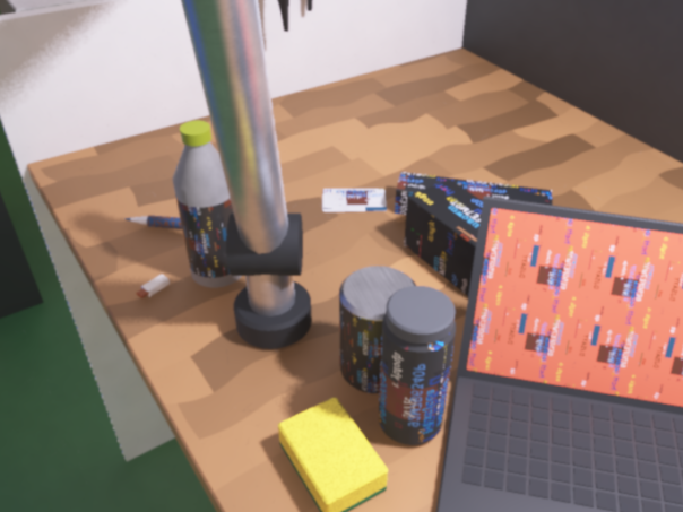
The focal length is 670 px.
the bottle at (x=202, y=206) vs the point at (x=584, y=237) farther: the bottle at (x=202, y=206)
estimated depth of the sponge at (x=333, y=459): 57 centimetres
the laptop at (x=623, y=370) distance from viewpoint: 62 centimetres
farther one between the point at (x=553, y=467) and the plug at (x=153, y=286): the plug at (x=153, y=286)
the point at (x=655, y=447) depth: 60 centimetres
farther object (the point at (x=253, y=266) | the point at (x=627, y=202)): the point at (x=627, y=202)
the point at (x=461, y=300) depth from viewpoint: 77 centimetres
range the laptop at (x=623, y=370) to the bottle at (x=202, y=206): 45 centimetres
